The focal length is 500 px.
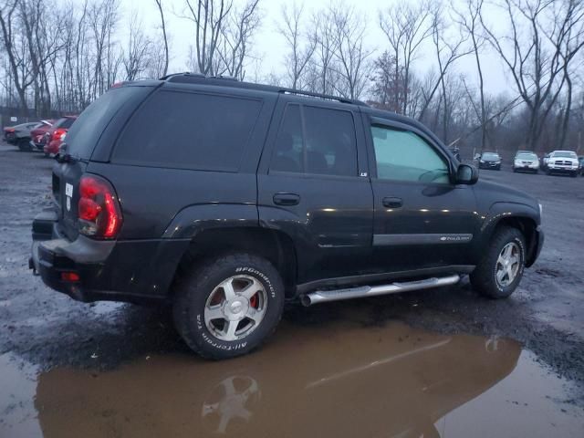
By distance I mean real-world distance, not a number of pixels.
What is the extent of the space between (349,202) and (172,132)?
1.44 meters

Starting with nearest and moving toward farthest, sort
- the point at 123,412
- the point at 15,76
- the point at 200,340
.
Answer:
1. the point at 123,412
2. the point at 200,340
3. the point at 15,76

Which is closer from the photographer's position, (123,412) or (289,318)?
(123,412)

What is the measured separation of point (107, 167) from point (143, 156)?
238 mm

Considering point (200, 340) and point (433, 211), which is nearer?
point (200, 340)

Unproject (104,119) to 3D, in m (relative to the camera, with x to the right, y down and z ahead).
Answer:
(-1.27, -0.67, 3.38)

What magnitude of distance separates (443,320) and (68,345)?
319 centimetres

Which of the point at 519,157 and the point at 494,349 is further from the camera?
the point at 519,157

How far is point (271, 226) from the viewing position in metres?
3.51

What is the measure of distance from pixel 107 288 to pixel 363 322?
2297 millimetres

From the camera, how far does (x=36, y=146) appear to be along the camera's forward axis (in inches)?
916

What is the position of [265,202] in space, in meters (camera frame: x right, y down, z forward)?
(-0.19, -0.12, 3.51)

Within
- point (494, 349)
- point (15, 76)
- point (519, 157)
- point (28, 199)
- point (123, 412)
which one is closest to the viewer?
point (123, 412)

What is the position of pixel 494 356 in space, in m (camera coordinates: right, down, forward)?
(1.59, 1.08, 3.91)

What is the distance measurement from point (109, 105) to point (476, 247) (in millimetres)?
3510

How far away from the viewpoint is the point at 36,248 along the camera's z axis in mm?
3602

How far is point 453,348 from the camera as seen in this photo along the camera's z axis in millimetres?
4020

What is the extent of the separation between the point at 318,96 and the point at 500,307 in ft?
9.27

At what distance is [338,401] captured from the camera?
3.14 meters

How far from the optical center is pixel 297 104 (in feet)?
12.8

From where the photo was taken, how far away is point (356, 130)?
4152mm

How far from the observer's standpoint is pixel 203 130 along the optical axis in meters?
3.47

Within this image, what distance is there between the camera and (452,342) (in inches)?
162
